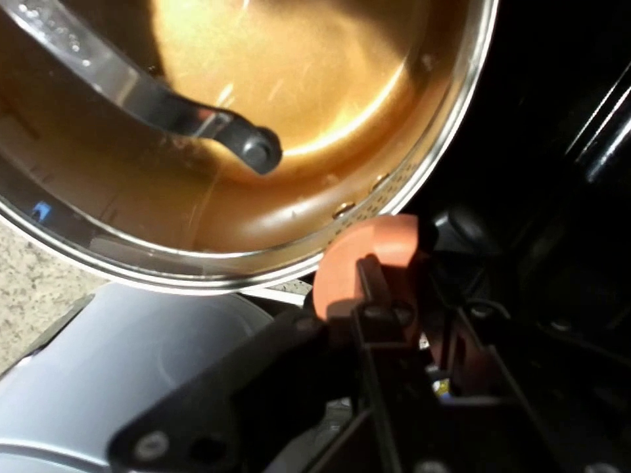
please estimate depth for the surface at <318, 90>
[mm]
281 millimetres

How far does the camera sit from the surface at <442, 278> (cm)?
14.9 centimetres

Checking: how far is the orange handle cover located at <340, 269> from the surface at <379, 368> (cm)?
6.9 centimetres

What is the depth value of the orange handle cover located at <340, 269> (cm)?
16.3 centimetres

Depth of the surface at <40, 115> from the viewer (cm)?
21.9 centimetres

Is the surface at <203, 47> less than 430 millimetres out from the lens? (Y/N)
Y

